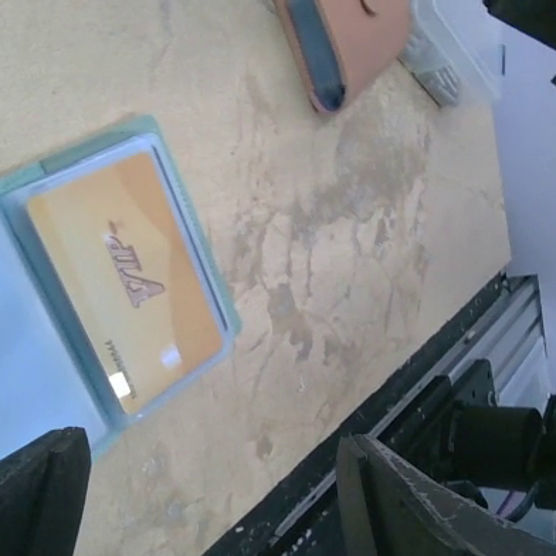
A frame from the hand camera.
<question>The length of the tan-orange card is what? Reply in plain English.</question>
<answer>Along its longest axis, the tan-orange card measures 3.3 in.</answer>
